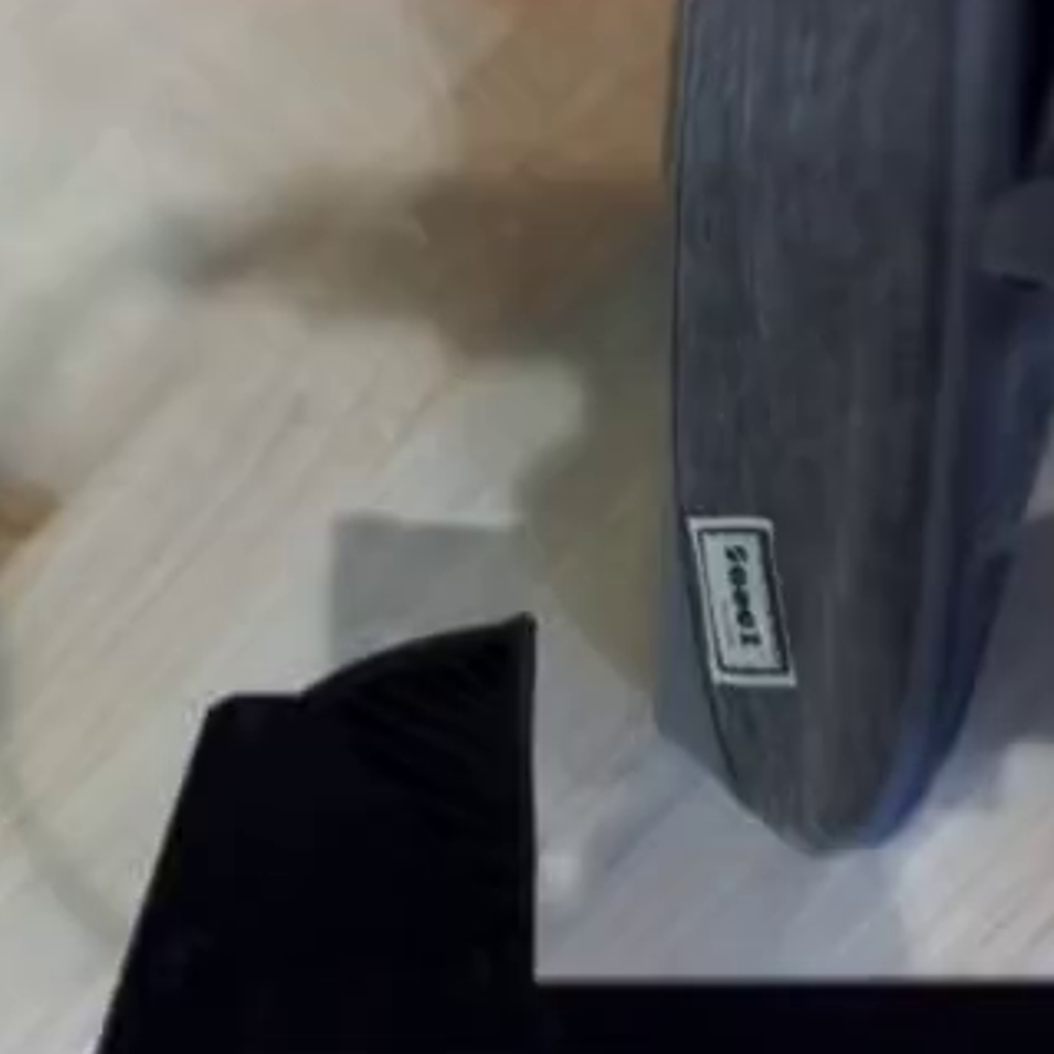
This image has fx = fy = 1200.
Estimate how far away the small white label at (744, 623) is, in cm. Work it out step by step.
True size ≈ 3.5 cm
Opposite edges: (728, 520), (754, 684)
Apparent size = sqrt((754 - 728)^2 + (684 - 520)^2) = 166 px
Depth = focal length * true size / apparent size = 1200 * 3.5 / 166 = 25.3 cm
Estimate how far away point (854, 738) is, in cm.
23.3
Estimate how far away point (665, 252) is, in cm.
27.8
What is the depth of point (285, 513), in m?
0.281
